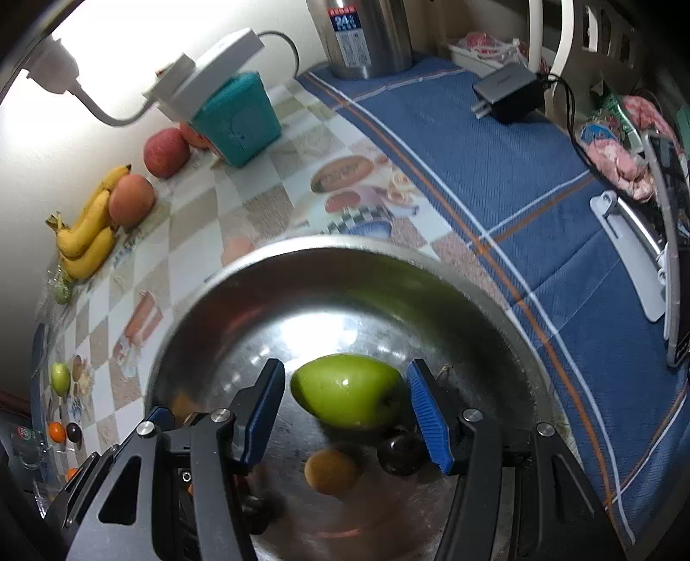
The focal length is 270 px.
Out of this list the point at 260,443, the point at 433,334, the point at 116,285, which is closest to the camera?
the point at 260,443

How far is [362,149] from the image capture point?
206mm

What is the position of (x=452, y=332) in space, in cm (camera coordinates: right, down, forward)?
(5.5, 1.8, 12.6)

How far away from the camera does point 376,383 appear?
104 mm

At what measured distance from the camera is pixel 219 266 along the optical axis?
197 millimetres

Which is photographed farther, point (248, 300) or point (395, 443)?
point (248, 300)

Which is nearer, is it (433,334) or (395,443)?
(395,443)

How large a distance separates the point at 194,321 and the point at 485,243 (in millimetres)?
195

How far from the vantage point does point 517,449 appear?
6.1 centimetres

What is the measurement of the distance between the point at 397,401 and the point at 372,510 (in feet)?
0.242

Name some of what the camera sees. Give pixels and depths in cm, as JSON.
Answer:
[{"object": "dark plum", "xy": [400, 449], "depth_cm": 10.7}, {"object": "green mango", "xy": [347, 395], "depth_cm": 10.3}]

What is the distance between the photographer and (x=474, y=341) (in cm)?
11.6

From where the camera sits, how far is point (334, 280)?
150mm

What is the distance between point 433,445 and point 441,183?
0.568 feet

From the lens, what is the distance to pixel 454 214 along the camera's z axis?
0.536ft

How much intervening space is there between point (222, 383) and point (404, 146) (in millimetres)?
236

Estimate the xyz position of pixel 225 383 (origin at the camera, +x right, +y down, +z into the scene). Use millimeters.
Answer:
(-80, 59, 161)

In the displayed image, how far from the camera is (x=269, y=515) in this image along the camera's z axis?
0.381ft
